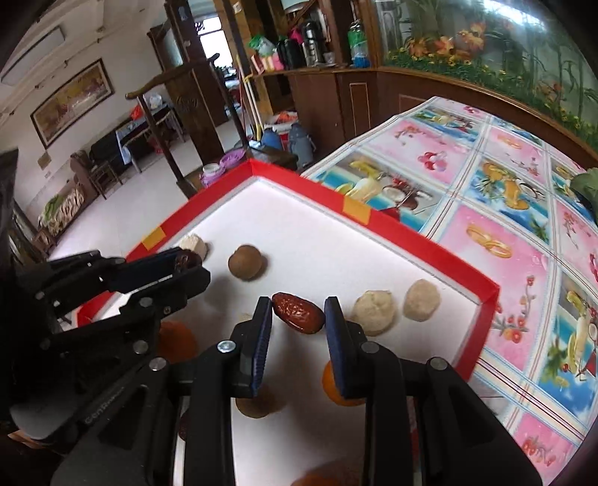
**Question:** Point [461, 110] and point [231, 130]: how much farther off is the second one? Use a full sentence.
**Answer:** From the viewpoint, point [231, 130] is farther than point [461, 110] by approximately 2339 millimeters.

**Question:** Point [247, 141] further away than point [347, 186]?
**Answer:** Yes

**Question:** how far is it point [247, 141] to point [304, 260]
Tell me briefly.
**Answer:** Between point [247, 141] and point [304, 260], the distance is 993 millimeters.

**Question:** Determine whether point [129, 201] is positioned at a distance of less than 1100 millimeters from the camera.
**Answer:** No

**Question:** Could you work out the distance between point [347, 186] and point [461, 110]? Use a full sentence.
**Answer:** Point [461, 110] lies at a distance from point [347, 186] of about 375 millimeters.

**Question:** Estimate depth: point [304, 260]. Tell me briefly.
**Answer:** Point [304, 260] sits 167 millimeters from the camera.

**Question:** Next, the distance between point [129, 201] and point [286, 146]. Tell me briefly.
**Answer:** The distance of point [129, 201] from point [286, 146] is about 1940 millimeters.

**Question:** How far does the camera sit from point [286, 146]? Use a full sentence.
**Answer:** From the look of it, point [286, 146] is 1476 millimeters from the camera.

